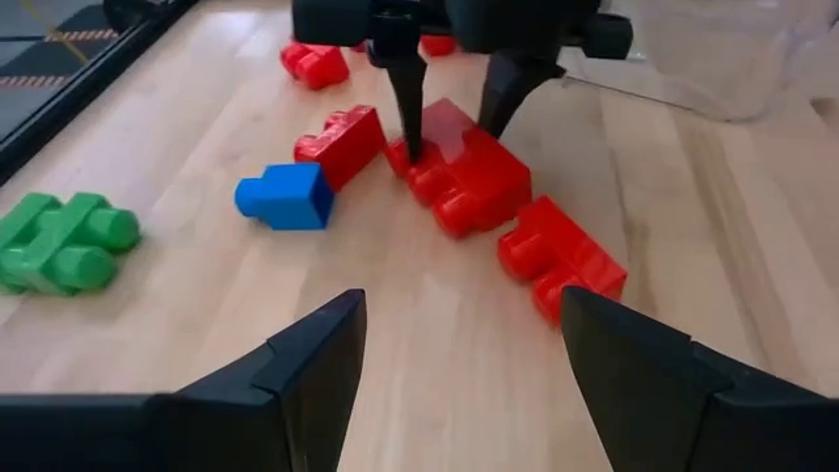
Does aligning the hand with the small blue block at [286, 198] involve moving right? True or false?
false
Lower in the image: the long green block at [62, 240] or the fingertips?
the fingertips
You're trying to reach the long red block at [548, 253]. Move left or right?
right
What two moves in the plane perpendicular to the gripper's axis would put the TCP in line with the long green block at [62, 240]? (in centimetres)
left: 23.6 centimetres, then down: 3.4 centimetres
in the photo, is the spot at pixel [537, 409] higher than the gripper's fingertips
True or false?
false
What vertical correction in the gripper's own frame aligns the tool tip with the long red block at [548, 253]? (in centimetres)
down: 2.6 centimetres
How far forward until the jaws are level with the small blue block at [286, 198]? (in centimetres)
15.8 centimetres
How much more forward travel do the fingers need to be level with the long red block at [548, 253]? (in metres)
0.108 metres
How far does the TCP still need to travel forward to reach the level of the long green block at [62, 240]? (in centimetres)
15.0 centimetres
